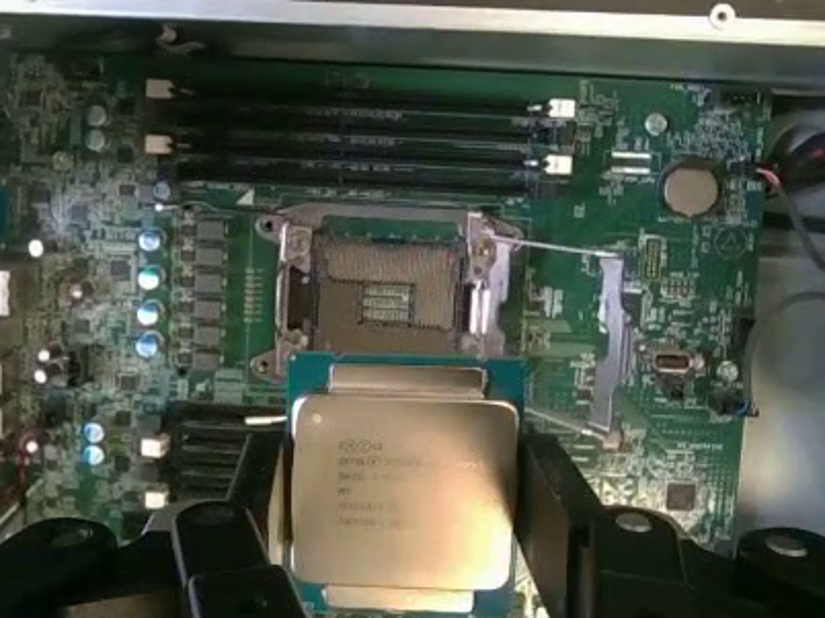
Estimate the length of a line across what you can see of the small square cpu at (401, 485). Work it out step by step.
True size ≈ 4.3 cm
Opposite edges: (398, 608), (406, 358)
Size in pixels = √((406 − 398)² + (608 − 358)²) = 250 px
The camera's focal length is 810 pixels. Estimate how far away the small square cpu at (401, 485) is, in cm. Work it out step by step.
Depth = focal length × true size ÷ size in pixels = 810 × 4.3 ÷ 250 = 13.9 cm
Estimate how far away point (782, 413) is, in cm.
32.7
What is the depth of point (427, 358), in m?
0.151
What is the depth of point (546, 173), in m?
0.310
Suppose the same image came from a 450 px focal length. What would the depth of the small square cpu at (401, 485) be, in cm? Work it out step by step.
Depth = focal length × true size ÷ size in pixels = 450 × 4.3 ÷ 250 = 7.7 cm
